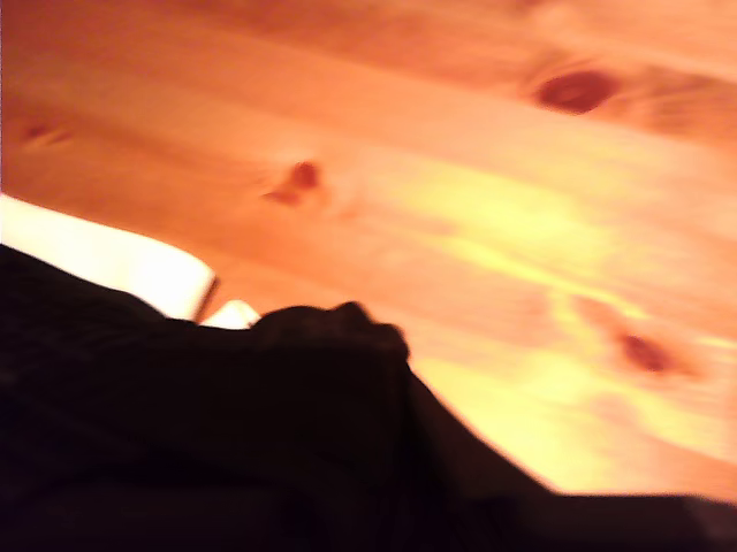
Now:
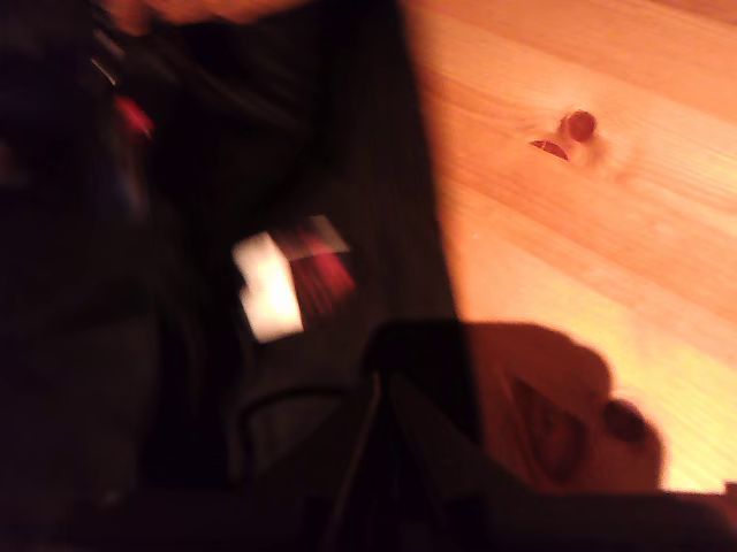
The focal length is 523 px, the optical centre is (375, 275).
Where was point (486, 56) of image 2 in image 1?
[209, 118]
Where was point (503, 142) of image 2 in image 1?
[237, 197]
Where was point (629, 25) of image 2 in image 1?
[334, 83]
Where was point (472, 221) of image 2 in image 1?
[216, 279]
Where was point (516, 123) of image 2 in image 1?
[247, 178]
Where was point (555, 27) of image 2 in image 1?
[270, 87]
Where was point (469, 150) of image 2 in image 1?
[203, 209]
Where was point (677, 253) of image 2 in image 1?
[405, 276]
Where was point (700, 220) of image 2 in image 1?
[418, 243]
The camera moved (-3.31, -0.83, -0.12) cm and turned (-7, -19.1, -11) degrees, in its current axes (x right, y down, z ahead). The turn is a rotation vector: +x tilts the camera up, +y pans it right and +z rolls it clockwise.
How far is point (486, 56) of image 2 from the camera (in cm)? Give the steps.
Match in image 1: (209, 118)
Lens distortion: small
Without the rotation = (209, 118) rotated by (7, 19.1, 11) degrees = (423, 40)
Parallax in x = 423 - 486 = -63 px
Pixels from centre = 423 - 375 = 48 px
Depth = (focal length * move right - pixels from centre * move ahead) / parallax = (523 * (-3.31) - 48 * (-0.12)) / (-63) = (-1731.13 - (-5.76)) / (-63) = -1725.37 / (-63) = 27.4 cm
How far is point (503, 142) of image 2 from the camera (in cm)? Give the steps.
Match in image 1: (237, 197)
Lens distortion: small
Without the rotation = (237, 197) rotated by (7, 19.1, 11) degrees = (436, 124)
Parallax in x = 436 - 503 = -67 px
Pixels from centre = 436 - 375 = 61 px
Depth = (focal length * move right - pixels from centre * move ahead) / parallax = (523 * (-3.31) - 61 * (-0.12)) / (-67) = (-1731.13 - (-7.32)) / (-67) = -1723.81 / (-67) = 25.7 cm
